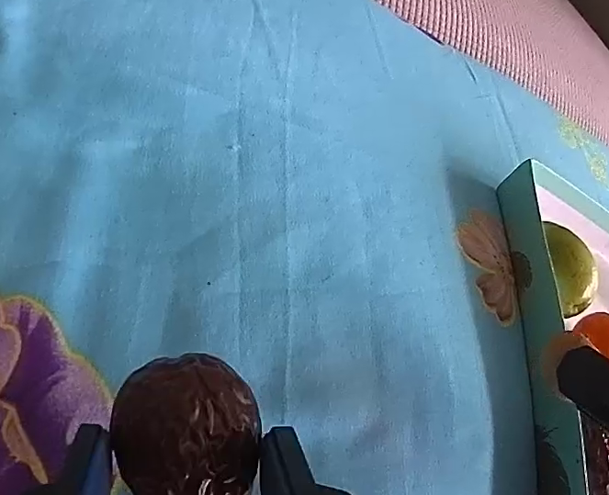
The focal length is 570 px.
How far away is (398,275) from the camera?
242mm

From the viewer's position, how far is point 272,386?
18.2cm

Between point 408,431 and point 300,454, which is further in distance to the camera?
point 408,431

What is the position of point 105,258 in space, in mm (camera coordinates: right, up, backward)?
(-64, -3, -175)

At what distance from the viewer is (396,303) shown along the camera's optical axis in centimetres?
23.2

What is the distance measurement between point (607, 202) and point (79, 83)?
1.388 ft

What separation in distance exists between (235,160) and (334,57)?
0.118 meters

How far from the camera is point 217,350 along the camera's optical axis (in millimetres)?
178

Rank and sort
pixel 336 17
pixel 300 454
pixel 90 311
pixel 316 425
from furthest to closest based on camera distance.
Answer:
pixel 336 17
pixel 316 425
pixel 90 311
pixel 300 454

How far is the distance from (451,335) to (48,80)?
19.9 cm

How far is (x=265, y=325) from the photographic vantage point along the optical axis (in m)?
0.193

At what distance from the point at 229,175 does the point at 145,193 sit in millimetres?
39

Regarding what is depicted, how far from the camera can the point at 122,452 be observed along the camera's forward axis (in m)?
0.112

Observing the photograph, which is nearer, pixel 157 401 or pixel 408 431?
pixel 157 401

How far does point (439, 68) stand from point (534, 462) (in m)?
0.264

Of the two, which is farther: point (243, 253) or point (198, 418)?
point (243, 253)

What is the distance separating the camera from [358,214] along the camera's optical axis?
0.251 metres

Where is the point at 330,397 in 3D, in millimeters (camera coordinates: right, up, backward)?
(10, -51, -191)

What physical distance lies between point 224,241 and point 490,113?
26.4 cm

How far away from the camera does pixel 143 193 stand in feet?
0.647

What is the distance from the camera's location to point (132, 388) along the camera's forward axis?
11.6 centimetres

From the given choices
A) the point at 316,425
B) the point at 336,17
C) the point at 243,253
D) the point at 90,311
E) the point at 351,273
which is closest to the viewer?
the point at 90,311

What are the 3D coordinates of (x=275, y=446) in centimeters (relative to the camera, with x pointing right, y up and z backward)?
(-0.5, -4.0, -10.8)
